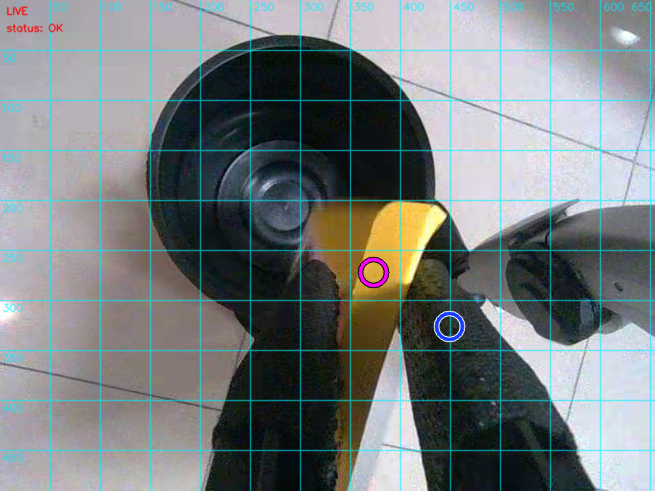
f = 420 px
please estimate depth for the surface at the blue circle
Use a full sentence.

Along the camera's viewing axis, the surface at the blue circle is 0.071m out.

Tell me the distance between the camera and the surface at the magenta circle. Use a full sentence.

Seen from the camera, the surface at the magenta circle lies at a depth of 0.086m.

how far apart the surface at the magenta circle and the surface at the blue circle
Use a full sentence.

Measured in 3D, the distance from the surface at the magenta circle to the surface at the blue circle is 0.020m.

